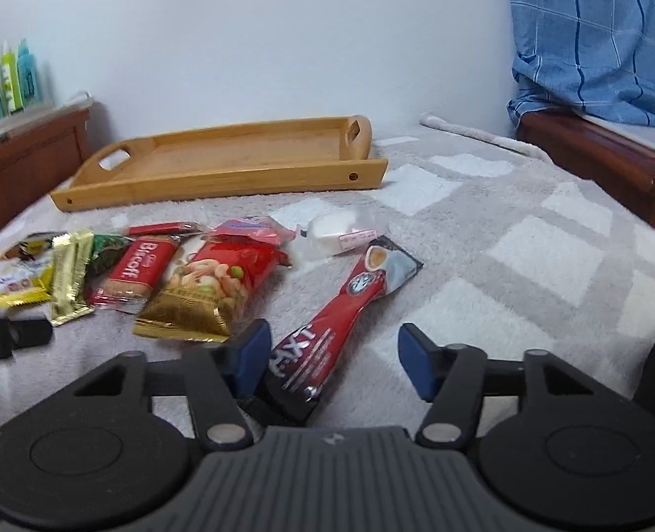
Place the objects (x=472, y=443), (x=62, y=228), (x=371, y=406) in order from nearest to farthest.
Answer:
(x=472, y=443) → (x=371, y=406) → (x=62, y=228)

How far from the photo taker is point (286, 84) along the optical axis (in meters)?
0.695

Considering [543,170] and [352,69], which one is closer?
[543,170]

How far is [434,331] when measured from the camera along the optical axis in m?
0.199

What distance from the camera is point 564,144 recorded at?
502mm

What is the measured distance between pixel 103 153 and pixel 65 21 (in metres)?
0.548

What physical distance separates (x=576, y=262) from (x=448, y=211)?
0.117 m

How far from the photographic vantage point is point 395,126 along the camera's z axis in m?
0.657

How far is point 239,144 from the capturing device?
1.607 feet

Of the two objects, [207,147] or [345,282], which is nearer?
[345,282]

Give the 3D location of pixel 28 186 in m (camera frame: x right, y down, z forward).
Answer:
(-0.534, -0.128, 0.487)

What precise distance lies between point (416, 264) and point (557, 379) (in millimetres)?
168

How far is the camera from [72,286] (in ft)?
0.721

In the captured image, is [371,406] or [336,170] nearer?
[371,406]

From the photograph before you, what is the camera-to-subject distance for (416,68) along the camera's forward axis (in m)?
0.674

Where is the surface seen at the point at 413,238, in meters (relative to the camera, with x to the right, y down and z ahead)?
(0.063, -0.020, 0.267)

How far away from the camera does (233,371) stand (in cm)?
9.4

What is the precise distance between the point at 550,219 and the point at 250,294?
0.265 m

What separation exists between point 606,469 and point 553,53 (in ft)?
2.640

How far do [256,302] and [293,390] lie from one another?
76 mm

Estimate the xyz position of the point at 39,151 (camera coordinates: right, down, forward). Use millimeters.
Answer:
(-534, -197, 504)

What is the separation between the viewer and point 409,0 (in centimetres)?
59.2

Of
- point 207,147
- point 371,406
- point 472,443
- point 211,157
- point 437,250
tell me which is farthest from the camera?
point 207,147
